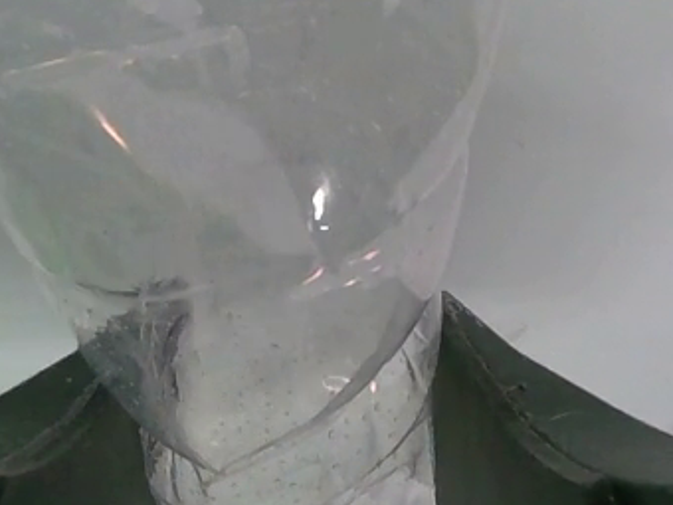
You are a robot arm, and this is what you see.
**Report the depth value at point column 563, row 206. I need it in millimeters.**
Depth: 247 millimeters.

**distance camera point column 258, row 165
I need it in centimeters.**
Maybe 16.2 centimeters.

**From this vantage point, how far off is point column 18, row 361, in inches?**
Around 6.6 inches.

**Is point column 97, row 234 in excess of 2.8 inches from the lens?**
Yes

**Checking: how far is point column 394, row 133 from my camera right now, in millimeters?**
I'd estimate 185 millimeters.

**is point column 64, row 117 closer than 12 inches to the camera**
Yes

